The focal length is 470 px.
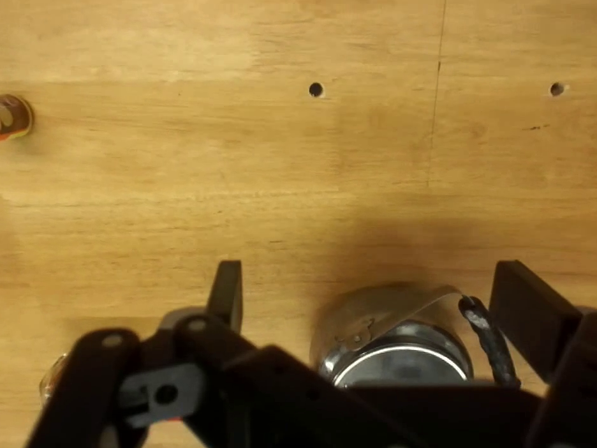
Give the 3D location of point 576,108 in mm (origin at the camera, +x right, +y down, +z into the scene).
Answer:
(184, -77, 316)

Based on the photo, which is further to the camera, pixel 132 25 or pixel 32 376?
pixel 32 376

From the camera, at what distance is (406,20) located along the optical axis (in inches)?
11.69

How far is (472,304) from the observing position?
316 mm

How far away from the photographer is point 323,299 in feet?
1.200

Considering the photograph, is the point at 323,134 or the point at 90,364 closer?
the point at 90,364

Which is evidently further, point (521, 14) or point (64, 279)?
point (64, 279)

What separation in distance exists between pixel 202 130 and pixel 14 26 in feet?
0.445

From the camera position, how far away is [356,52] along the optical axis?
0.995 ft

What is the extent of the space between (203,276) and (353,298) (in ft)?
0.384

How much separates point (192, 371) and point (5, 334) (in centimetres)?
34.8

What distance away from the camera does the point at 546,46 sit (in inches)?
11.91

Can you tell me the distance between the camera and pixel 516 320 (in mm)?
147

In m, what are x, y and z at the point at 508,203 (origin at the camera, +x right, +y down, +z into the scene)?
(0.150, -0.015, 0.338)

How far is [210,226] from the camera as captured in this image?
1.130ft

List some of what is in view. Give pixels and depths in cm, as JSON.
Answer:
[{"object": "kettle", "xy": [351, 323], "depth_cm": 32.1}, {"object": "lid", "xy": [403, 366], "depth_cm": 29.5}]

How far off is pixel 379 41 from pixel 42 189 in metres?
0.256

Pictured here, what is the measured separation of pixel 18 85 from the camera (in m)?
0.311
